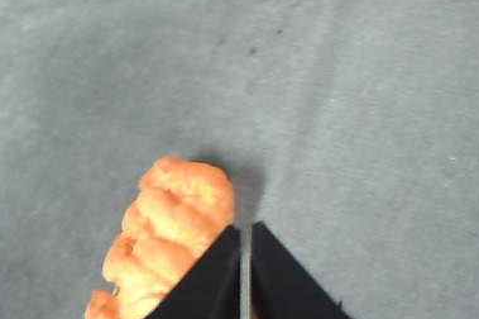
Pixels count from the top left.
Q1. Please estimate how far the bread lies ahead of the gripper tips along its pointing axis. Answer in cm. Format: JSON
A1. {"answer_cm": 14.5}

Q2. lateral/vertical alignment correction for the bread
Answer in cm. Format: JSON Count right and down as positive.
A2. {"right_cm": -4.4, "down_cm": 10.4}

